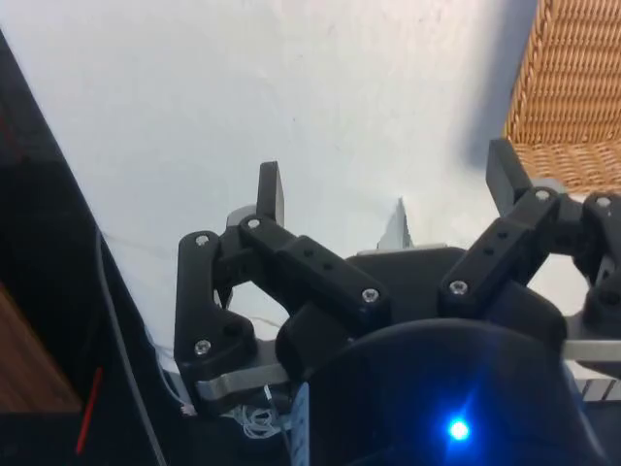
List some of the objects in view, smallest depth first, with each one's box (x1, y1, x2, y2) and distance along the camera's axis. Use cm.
wicker basket: [504, 0, 621, 193]; 60.3 cm
brown wooden board: [0, 284, 81, 413]; 102.9 cm
red stick: [75, 367, 103, 455]; 120.3 cm

